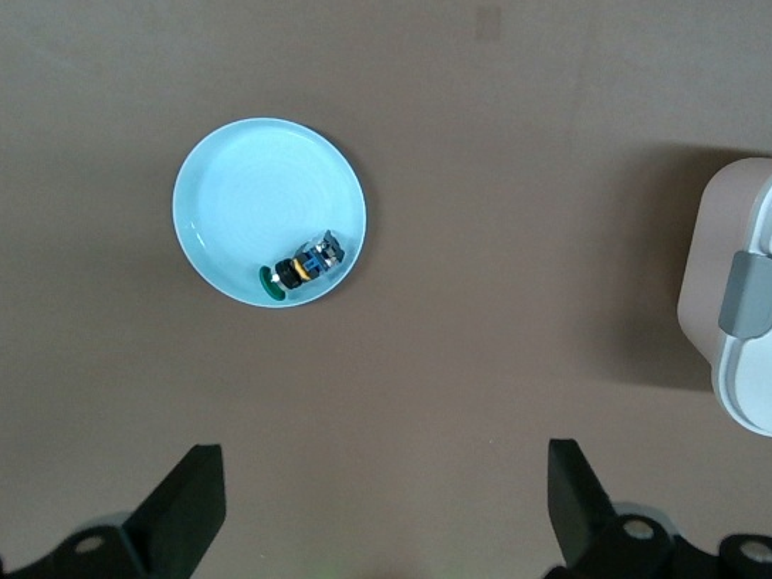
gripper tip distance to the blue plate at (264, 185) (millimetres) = 419
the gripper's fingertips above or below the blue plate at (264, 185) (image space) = below
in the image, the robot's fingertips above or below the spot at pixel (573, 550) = above
